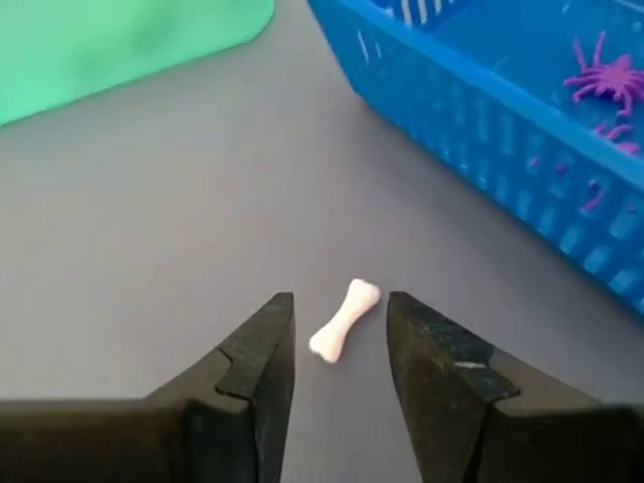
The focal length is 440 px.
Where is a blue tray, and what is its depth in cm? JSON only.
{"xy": [456, 65], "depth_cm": 9.1}
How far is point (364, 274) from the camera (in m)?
0.133
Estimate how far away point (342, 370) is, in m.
0.122
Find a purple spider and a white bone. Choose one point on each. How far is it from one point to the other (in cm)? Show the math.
Purple spider: at (615, 79), depth ≈ 13.5 cm
White bone: at (364, 294), depth ≈ 12.9 cm
Difference across the image ≈ 10.3 cm
Depth difference = 13.5 - 12.9 = 0.6 cm
Distance = √(difference across the image² + depth difference²) = √(10.3² + 0.6²) = 10.3 cm
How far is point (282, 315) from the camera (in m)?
0.087
